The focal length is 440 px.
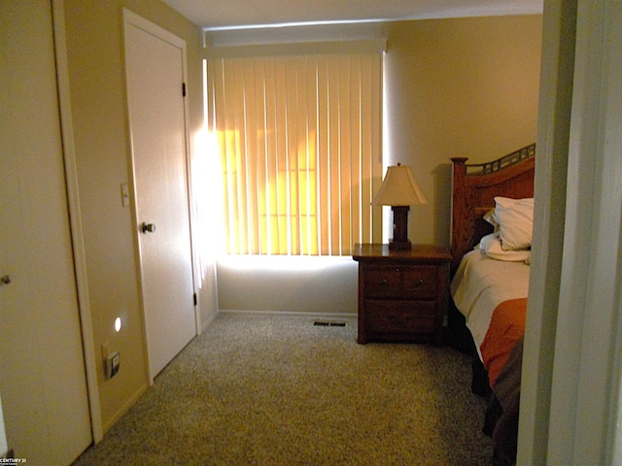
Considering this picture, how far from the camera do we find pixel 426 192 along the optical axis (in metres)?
3.44

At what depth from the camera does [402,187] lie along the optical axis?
3035 millimetres

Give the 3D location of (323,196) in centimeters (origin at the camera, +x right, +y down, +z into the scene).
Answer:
(10, -29, 349)

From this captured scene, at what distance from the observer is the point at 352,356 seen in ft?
9.58

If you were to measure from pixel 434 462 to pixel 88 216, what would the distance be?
6.26 feet

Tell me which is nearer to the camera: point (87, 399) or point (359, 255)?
point (87, 399)

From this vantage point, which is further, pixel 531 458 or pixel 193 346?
pixel 193 346

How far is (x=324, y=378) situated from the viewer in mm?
2631

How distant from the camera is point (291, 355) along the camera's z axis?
2.94 metres

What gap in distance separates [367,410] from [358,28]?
271 centimetres

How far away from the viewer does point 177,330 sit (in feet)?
9.80

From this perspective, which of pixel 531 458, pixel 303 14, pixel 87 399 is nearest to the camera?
pixel 531 458

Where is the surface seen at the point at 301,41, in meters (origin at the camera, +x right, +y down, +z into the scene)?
(-0.07, -1.49, 3.39)

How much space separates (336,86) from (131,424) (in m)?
2.64

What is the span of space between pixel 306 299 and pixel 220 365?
1069 millimetres

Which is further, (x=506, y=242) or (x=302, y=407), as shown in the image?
(x=506, y=242)

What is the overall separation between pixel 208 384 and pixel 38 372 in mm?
1041

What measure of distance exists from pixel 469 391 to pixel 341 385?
0.72 metres

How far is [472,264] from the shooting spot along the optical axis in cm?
290

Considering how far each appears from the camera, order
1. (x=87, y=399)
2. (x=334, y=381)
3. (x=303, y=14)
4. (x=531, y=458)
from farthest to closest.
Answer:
(x=303, y=14), (x=334, y=381), (x=87, y=399), (x=531, y=458)

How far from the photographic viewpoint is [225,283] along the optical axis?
375 centimetres

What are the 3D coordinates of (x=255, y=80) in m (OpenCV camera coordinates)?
(-0.44, -1.21, 3.43)

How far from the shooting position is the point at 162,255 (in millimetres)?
2758
